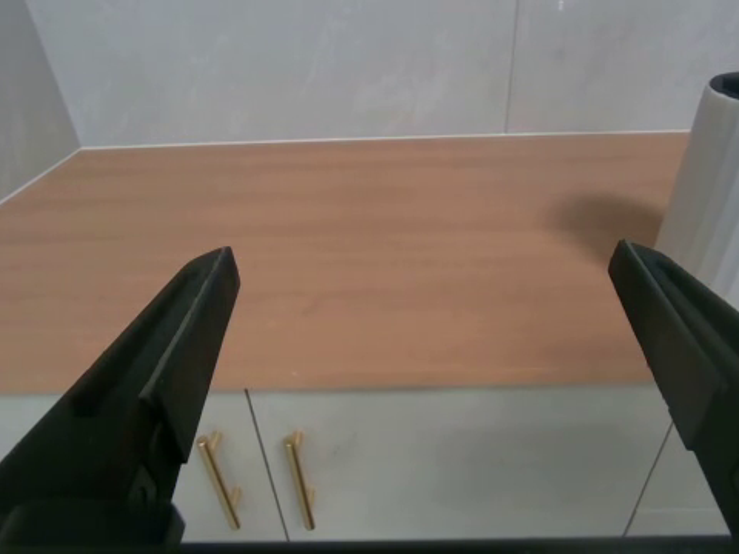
Input: How far from the camera would you say point (471,140) is in millimetres? A rough figure will do. Tell me briefly.
Output: About 847 millimeters.
Input: How far from the camera would you say point (34,205) is in millimetres? A rough figure will do. Tell me briefly.
Output: About 686 millimeters.
Input: How far from the camera would you say point (377,203) is in millimetres? A rough figure will do. Tell me briefly.
Output: About 636 millimeters.
Input: How far from the camera would you say point (86,36) is in millimetres? A rough figure will do. Tell me briefly.
Output: About 787 millimeters.
Input: How far from the camera would you say point (131,39) is in millimetres? A rough figure will do. Tell me briefly.
Output: About 788 millimeters.
Input: How far from the camera would you say point (427,202) is in millimetres? A rough figure will do. Tell me briefly.
Output: About 635 millimeters.
Input: Checking: how far is point (407,54) from my camera right now in millimetres? A rough figure will do. Answer in a sentence.
Output: It's about 801 millimeters away.
